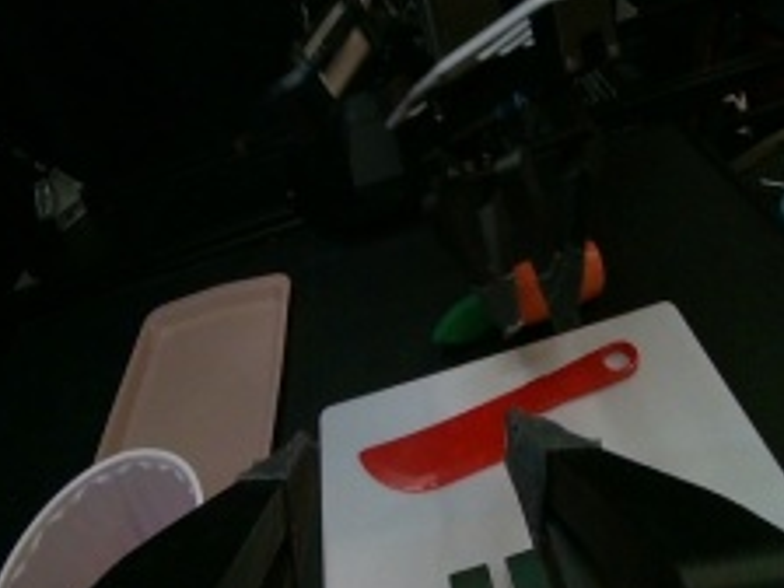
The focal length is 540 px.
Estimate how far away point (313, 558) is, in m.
0.32
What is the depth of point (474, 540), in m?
0.30
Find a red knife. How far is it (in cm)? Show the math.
Position in the image: (477, 432)
Opposite edges: (380, 478), (640, 366)
Apparent size = √((640 - 380)² + (478 - 366)²) = 283 px
Actual size ≈ 17.1 cm
Depth = focal length × actual size / apparent size = 540 × 17.1 / 283 = 32.6 cm
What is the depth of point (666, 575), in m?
0.08
